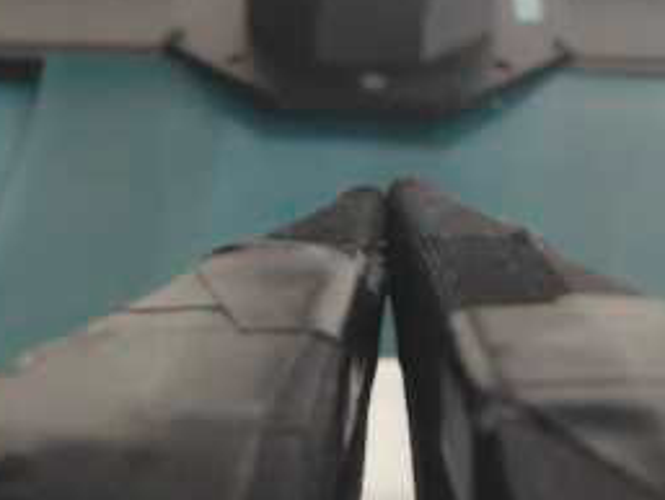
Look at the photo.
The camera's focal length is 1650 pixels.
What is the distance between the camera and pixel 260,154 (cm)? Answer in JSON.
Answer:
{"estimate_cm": 71.3}
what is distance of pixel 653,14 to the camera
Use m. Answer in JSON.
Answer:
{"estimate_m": 0.842}
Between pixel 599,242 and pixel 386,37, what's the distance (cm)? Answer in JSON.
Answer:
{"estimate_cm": 15.0}
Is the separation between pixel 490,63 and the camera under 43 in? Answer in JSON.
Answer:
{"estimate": true}
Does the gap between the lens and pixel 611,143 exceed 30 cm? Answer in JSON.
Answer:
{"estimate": true}
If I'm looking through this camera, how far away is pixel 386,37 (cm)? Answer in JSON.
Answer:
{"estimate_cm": 74.2}
